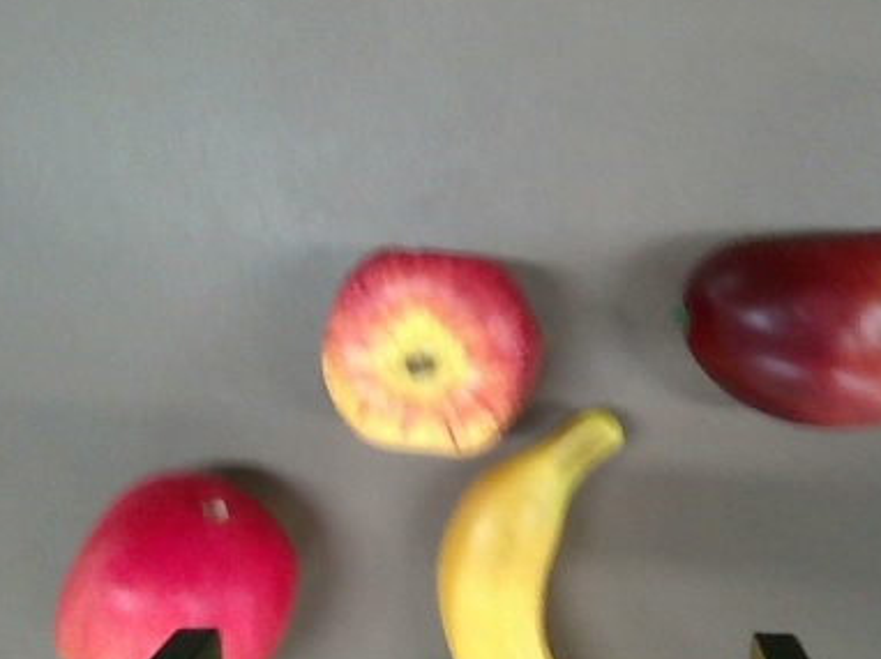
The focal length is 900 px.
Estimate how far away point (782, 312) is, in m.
0.274
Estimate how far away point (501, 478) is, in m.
0.312
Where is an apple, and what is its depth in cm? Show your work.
Location: (430, 351)
Edge pixels: (323, 340), (540, 363)
Size in the image = sqrt((540 - 323)**2 + (363 - 340)**2) = 218 px
Physical size ~ 6.8 cm
Distance from the camera = focal length * physical size / size in the image = 900 * 6.8 / 218 = 28.1 cm
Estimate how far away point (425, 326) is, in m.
0.268
